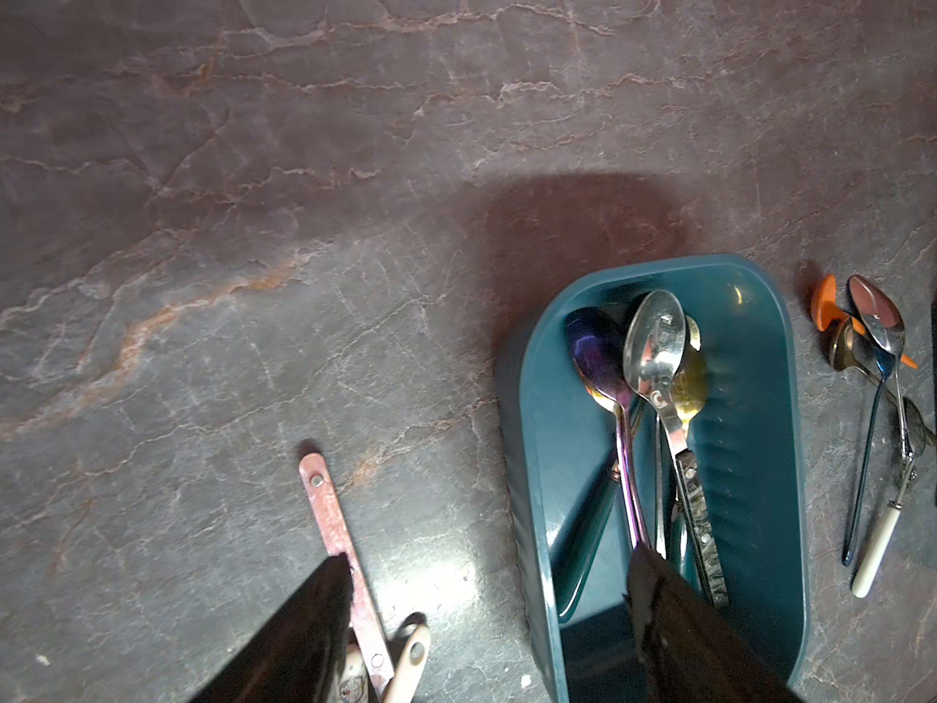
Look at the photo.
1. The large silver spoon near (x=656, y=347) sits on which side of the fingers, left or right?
right
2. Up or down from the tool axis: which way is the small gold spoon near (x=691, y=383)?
down
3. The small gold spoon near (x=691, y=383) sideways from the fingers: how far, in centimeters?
12.6 centimeters to the right
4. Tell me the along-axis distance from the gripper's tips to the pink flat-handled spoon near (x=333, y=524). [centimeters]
~7.3 centimeters
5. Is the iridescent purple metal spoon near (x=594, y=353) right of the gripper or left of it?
right
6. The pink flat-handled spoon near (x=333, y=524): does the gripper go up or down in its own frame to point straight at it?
down
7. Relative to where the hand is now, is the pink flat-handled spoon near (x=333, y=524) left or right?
left
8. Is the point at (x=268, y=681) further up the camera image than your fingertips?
no
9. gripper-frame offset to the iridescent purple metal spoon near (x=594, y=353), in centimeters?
6.1 centimeters to the right, 2.0 centimeters down and 14.6 centimeters forward
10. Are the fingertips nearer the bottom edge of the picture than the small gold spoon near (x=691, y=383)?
yes
